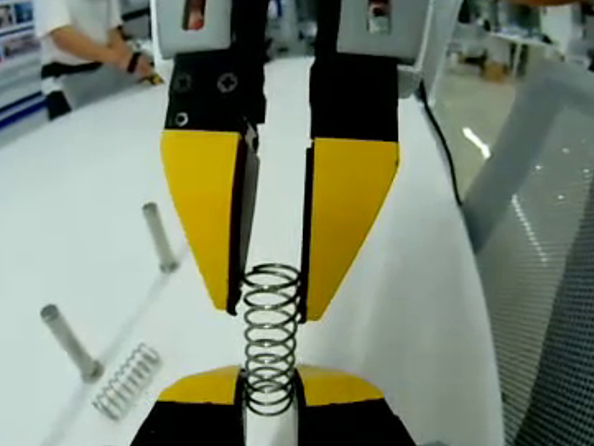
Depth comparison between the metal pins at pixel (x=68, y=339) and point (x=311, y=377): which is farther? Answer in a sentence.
Of the metal pins at pixel (x=68, y=339) and point (x=311, y=377), the camera is farther from the metal pins at pixel (x=68, y=339).
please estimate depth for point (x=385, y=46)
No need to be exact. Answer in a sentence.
Measured from the camera, point (x=385, y=46) is 0.08 meters away.
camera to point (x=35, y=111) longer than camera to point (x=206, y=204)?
yes
